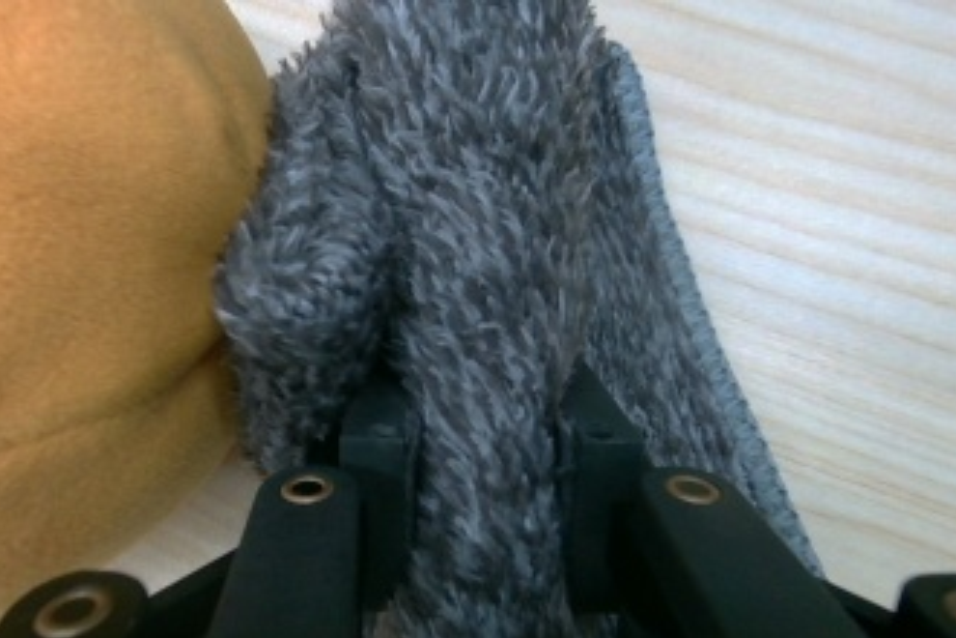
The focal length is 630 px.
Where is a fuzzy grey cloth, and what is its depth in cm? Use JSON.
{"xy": [456, 247], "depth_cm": 7.9}
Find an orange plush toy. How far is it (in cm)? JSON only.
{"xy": [33, 134], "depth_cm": 7.9}
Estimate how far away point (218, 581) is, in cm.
6.8
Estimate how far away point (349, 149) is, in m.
0.084
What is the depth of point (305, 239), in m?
0.078
